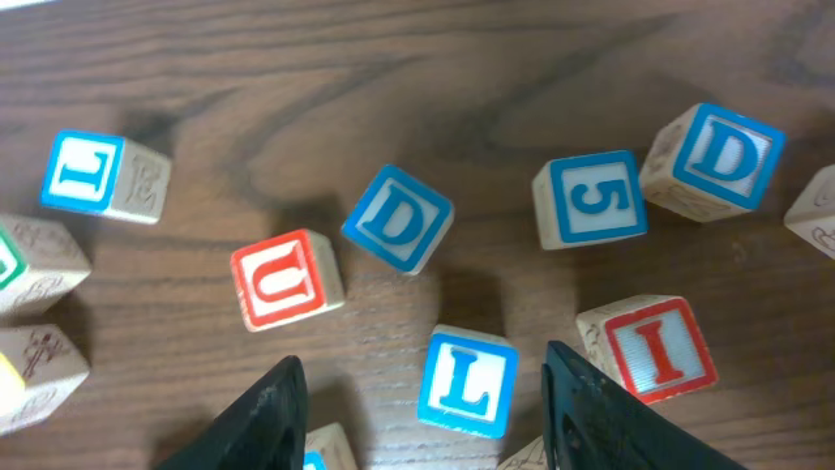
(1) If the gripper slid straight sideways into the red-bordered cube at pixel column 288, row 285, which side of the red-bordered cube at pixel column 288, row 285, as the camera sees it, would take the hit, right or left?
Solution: Right
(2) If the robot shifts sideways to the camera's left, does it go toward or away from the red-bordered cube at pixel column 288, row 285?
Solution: Toward
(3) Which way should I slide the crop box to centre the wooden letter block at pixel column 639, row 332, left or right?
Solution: Right
